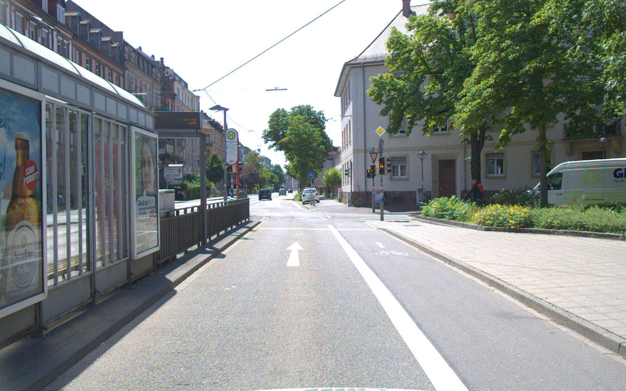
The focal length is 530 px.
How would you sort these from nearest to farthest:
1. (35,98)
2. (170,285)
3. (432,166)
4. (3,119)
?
(3,119), (35,98), (170,285), (432,166)

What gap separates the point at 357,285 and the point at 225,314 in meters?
2.63

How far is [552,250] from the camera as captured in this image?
11325 millimetres

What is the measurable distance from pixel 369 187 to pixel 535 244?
89.3 feet

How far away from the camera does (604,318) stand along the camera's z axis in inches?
235

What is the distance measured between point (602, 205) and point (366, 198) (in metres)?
23.0

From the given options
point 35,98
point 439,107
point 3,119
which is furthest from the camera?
point 439,107

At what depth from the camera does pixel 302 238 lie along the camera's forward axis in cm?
1681

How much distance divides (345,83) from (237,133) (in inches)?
999

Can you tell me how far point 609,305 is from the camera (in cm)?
653

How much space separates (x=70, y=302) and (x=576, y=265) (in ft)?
26.9

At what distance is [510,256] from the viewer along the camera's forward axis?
10879mm

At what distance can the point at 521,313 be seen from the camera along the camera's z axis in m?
6.73

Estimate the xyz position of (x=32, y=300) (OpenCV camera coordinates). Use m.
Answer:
(-2.50, 0.90, 4.75)

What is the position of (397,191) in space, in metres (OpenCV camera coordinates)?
(6.22, -0.27, 38.86)

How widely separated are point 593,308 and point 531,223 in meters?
9.35

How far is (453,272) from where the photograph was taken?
32.6 feet

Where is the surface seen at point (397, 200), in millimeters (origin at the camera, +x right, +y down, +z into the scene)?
(6282, 363, 39221)

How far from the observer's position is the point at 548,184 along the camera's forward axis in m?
23.3

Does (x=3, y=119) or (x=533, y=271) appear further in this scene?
(x=533, y=271)

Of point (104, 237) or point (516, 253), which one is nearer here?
point (104, 237)

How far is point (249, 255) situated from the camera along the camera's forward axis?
12.4m

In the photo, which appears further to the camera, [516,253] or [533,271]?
[516,253]
